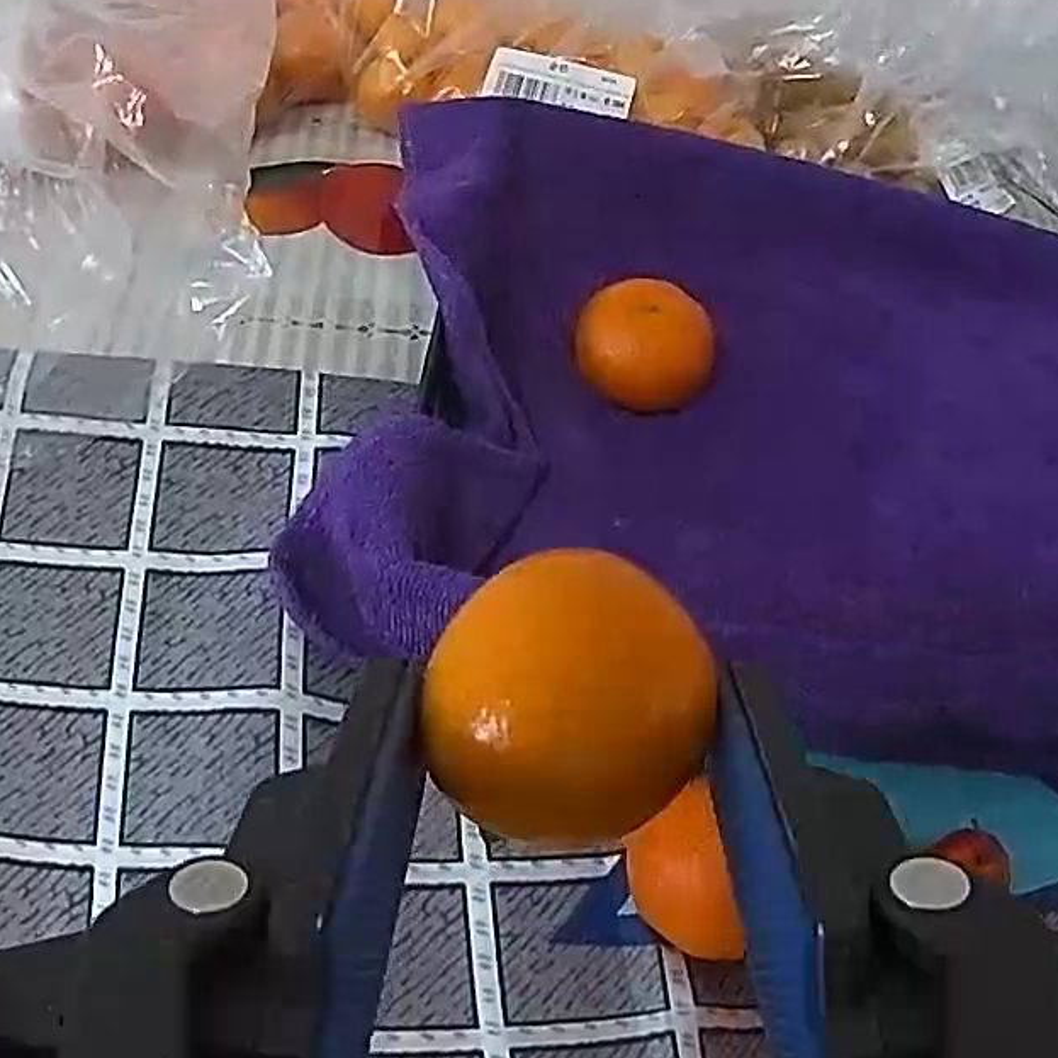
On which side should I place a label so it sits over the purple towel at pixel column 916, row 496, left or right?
Right
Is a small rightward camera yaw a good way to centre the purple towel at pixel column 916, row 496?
Yes
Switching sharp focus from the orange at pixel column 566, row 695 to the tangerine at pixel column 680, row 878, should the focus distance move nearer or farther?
Farther
